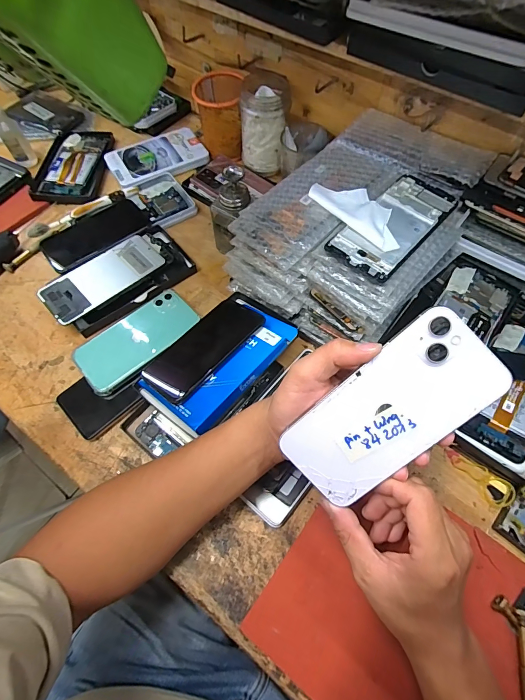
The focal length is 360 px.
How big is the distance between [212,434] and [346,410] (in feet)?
0.39

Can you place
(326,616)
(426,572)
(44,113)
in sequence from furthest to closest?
(44,113)
(326,616)
(426,572)

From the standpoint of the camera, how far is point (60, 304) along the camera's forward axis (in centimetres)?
45.0

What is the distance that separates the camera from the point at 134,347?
43.6cm

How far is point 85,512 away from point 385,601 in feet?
0.79

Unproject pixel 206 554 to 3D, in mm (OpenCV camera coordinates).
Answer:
(-54, 197, 345)

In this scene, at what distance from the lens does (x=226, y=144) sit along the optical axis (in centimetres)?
59.1

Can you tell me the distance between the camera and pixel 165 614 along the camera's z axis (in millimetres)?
401

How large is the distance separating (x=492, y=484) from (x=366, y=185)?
35.1 centimetres

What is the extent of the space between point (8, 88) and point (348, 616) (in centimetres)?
99.9

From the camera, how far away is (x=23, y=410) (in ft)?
1.35

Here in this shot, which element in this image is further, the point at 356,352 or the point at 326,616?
the point at 326,616

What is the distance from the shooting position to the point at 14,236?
0.51 meters

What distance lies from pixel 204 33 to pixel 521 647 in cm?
82.7

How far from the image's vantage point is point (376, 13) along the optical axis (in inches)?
13.12

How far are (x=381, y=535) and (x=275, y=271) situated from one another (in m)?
0.27

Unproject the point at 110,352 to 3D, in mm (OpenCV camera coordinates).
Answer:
(-181, 3, 430)

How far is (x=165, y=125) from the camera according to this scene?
65.6cm

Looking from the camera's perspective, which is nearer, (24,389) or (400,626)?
(400,626)

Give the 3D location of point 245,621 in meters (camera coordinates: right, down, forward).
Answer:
(-0.015, 0.242, 0.318)

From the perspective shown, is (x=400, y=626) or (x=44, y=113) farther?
(x=44, y=113)

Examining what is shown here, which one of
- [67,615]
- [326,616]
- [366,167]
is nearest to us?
[67,615]

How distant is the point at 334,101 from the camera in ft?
1.65
